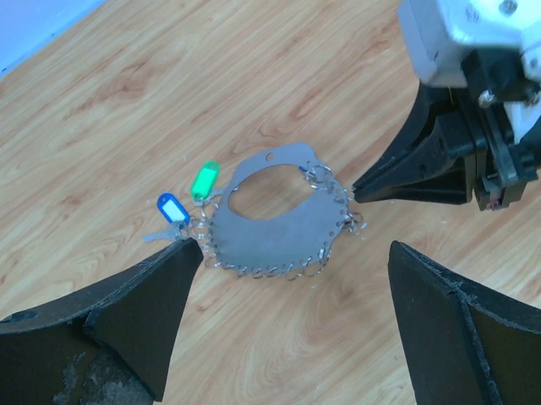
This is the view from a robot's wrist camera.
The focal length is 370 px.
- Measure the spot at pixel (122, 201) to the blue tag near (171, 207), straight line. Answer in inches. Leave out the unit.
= 2.6
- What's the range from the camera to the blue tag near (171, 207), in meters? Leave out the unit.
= 0.408
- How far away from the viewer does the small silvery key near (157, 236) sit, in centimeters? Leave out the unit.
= 40.9
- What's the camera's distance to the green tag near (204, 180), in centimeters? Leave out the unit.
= 41.2
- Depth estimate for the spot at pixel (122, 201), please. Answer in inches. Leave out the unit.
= 17.0
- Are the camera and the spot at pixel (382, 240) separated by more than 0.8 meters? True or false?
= false
